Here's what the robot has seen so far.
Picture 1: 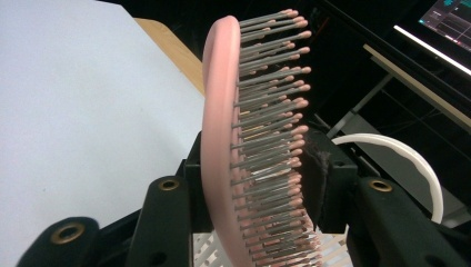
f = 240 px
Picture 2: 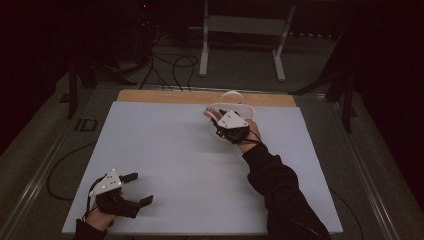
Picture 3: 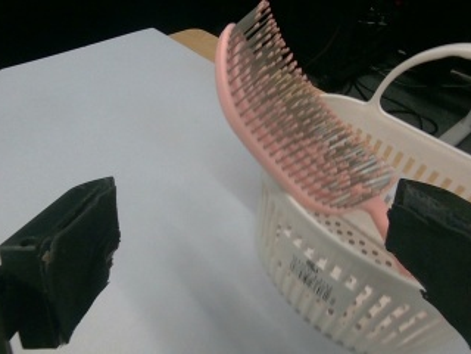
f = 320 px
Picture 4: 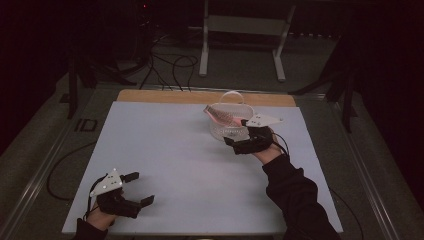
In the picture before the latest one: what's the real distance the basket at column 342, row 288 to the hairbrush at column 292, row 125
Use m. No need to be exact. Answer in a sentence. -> The distance separating the basket at column 342, row 288 and the hairbrush at column 292, row 125 is roughly 0.09 meters.
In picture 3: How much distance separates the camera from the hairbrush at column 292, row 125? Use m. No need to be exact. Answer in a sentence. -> The range from the camera to the hairbrush at column 292, row 125 is 0.17 meters.
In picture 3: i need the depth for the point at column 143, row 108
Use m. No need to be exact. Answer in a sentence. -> The point at column 143, row 108 has a depth from the camera of 0.38 meters.
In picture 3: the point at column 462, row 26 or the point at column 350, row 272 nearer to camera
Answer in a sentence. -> Looking at the point at column 462, row 26 and the point at column 350, row 272, what sits nearer the lens is the point at column 350, row 272.
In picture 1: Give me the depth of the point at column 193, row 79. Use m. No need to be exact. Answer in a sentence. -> The point at column 193, row 79 lies at roughly 0.43 meters from the camera.
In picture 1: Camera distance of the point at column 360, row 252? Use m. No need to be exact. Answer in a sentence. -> The depth at the point at column 360, row 252 is 0.07 meters.
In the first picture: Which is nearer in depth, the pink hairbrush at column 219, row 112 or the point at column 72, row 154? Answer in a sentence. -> Checking the pink hairbrush at column 219, row 112 against the point at column 72, row 154, the one with less depth is the pink hairbrush at column 219, row 112.
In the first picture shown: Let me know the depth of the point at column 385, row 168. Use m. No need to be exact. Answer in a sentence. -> The depth of the point at column 385, row 168 is 1.49 meters.
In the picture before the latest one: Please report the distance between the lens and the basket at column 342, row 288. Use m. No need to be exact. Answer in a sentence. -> In camera coordinates, the basket at column 342, row 288 has a depth of 0.16 meters.
